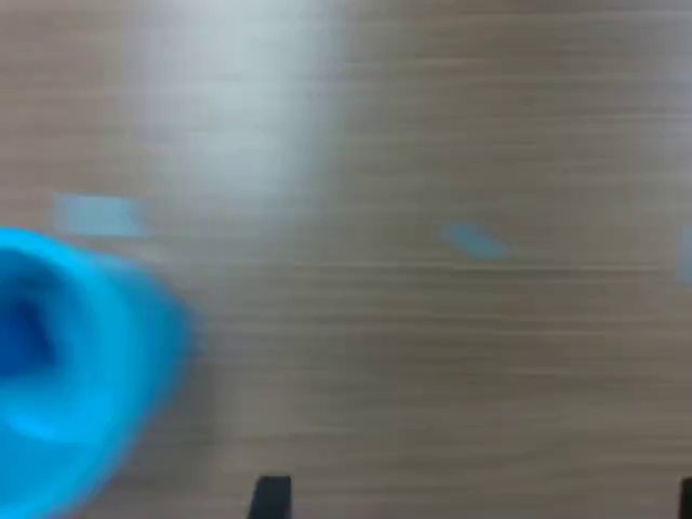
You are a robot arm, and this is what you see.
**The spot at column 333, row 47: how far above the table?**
0.0cm

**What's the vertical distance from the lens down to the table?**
28.0cm

